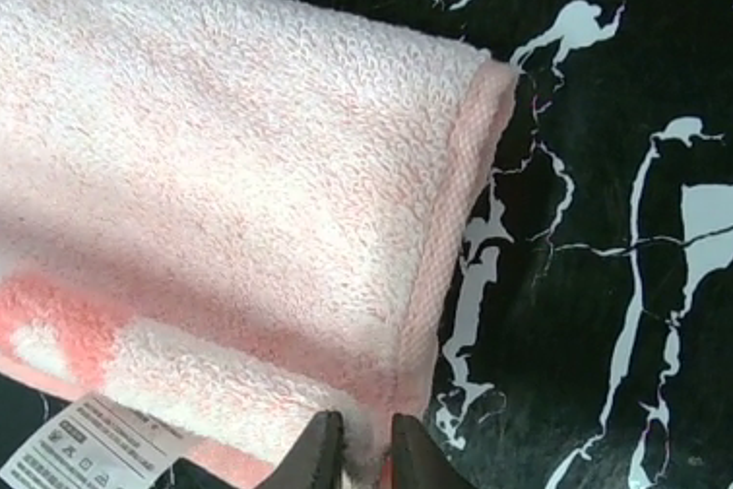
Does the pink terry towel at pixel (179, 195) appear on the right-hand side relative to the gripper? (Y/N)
N
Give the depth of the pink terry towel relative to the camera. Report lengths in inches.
6.9
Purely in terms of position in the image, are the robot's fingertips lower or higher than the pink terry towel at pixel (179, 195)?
lower
